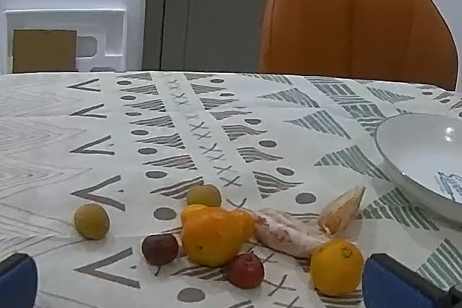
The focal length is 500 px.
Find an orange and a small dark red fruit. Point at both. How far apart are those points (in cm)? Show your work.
Orange: pixel (338, 261), depth ≈ 31.7 cm
Small dark red fruit: pixel (246, 271), depth ≈ 32.7 cm
Gap across the image ≈ 6.2 cm
Depth gap = 32.7 - 31.7 = 1.0 cm
Straight-line distance = √(gap across the image² + depth gap²) = √(6.2² + 1.0²) = 6.3 cm
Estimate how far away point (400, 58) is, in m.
1.011
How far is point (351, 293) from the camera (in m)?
0.331
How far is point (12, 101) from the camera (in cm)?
56.8
